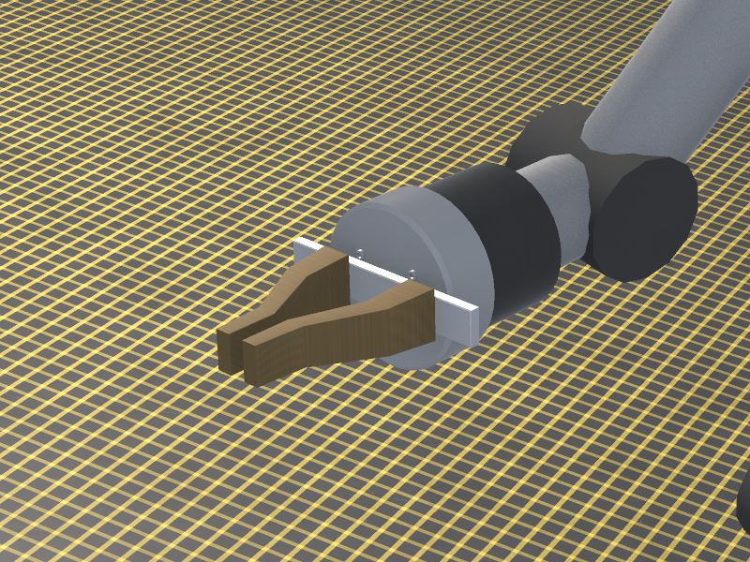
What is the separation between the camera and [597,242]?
43.66 inches

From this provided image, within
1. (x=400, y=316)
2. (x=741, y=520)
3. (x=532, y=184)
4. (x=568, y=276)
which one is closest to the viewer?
(x=400, y=316)

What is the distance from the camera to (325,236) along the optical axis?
1.86 m

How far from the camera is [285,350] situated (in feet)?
3.25

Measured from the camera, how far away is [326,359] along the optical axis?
100.5 cm

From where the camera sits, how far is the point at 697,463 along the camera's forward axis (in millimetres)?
1595

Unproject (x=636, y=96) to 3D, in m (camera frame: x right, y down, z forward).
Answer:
(0.127, -0.090, 1.105)

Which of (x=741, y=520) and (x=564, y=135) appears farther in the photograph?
(x=741, y=520)

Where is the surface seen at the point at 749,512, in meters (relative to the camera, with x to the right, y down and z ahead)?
(0.215, 0.133, 1.301)

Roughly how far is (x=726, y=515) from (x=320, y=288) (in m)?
0.58

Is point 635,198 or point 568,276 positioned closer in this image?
point 635,198

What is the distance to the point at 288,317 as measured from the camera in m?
1.02

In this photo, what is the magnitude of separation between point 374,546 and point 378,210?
1.509 ft

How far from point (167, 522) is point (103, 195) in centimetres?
49.7

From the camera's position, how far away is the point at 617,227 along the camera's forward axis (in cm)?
111.2

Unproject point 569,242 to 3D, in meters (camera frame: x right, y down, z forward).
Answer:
(0.094, -0.019, 1.099)

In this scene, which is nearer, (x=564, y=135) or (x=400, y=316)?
(x=400, y=316)

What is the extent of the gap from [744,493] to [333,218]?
0.66 metres

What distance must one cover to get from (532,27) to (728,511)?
942 millimetres

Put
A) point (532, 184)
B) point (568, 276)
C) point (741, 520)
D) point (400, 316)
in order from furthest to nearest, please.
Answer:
1. point (568, 276)
2. point (741, 520)
3. point (532, 184)
4. point (400, 316)

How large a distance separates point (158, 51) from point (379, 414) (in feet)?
2.29

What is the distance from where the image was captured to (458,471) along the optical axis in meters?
1.55

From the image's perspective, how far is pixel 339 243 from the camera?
1066 millimetres
